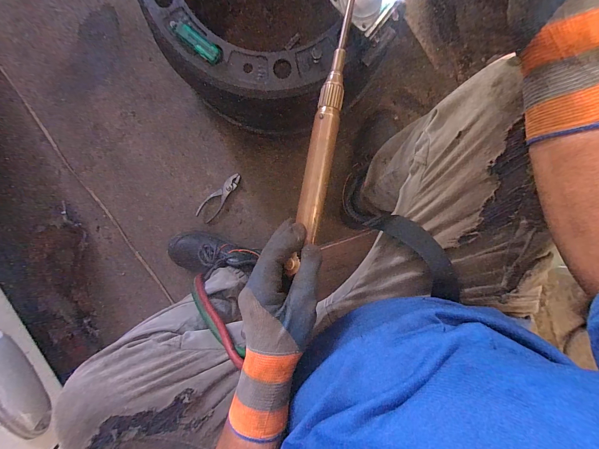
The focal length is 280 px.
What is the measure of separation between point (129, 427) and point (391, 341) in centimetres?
31.4

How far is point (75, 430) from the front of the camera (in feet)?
1.054

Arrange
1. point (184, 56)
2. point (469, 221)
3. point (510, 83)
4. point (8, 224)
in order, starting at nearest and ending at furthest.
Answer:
1. point (510, 83)
2. point (469, 221)
3. point (184, 56)
4. point (8, 224)

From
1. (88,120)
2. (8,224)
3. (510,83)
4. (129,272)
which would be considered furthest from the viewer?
(129,272)

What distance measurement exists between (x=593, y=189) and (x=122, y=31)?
0.830 meters

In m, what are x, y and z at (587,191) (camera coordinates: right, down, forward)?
(0.217, -0.025, 0.214)

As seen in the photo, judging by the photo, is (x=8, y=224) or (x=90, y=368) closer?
(x=90, y=368)

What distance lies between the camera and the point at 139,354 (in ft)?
1.225

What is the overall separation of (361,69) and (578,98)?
512 mm

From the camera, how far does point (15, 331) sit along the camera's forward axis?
48.9 cm

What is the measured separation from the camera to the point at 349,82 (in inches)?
25.40

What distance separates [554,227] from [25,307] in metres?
0.828

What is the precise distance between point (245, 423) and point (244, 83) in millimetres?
426

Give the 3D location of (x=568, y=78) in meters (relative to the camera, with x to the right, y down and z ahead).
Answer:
(0.197, -0.107, 0.208)

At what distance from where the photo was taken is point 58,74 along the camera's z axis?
641 mm

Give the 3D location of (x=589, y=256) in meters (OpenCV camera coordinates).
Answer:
(0.229, 0.025, 0.225)

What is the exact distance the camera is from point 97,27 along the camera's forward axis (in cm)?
61.9

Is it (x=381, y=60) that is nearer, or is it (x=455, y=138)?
(x=455, y=138)

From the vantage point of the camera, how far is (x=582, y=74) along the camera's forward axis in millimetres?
202

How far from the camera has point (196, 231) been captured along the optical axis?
0.703 m

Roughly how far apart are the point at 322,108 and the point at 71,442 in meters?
0.463

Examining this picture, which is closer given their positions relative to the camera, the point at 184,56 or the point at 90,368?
the point at 90,368

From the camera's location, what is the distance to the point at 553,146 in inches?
8.89
